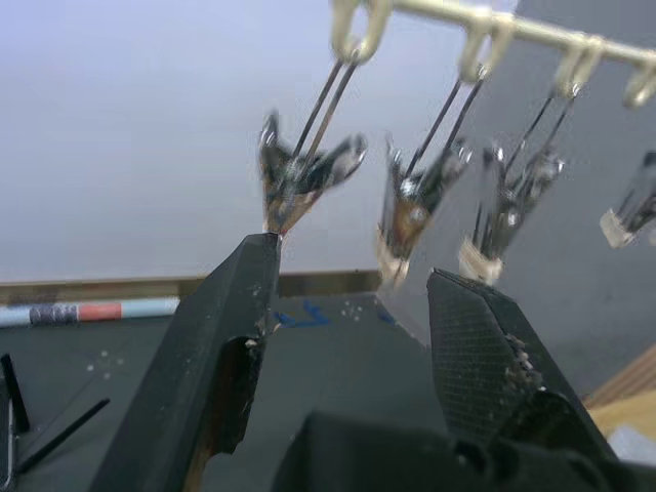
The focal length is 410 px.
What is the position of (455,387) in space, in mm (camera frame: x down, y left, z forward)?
(28, -26, 81)

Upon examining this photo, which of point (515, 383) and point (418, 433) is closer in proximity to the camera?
point (418, 433)

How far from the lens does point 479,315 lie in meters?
0.080

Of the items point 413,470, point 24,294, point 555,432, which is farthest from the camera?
point 24,294

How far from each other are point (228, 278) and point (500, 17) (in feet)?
0.578

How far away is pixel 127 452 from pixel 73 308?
3.254 ft

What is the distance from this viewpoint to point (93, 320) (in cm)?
92.9

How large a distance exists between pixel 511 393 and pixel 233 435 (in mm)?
48

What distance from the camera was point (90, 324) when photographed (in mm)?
918

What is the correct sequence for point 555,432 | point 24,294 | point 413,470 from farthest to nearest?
1. point 24,294
2. point 555,432
3. point 413,470

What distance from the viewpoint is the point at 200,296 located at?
2.98 inches

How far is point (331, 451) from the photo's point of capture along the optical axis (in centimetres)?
4.3

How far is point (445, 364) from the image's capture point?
88mm

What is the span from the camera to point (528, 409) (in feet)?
0.209

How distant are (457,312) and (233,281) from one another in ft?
0.160

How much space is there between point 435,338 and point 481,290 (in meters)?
0.018

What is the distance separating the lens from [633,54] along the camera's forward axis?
0.673 ft

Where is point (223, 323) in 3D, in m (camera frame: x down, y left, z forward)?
(0.013, 0.017, 0.067)

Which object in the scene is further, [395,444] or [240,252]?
[240,252]

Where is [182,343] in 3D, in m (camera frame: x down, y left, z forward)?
(0.016, 0.023, 0.065)

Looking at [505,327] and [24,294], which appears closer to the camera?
[505,327]

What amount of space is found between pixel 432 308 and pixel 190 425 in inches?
2.65

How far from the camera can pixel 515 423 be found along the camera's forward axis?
0.065 metres
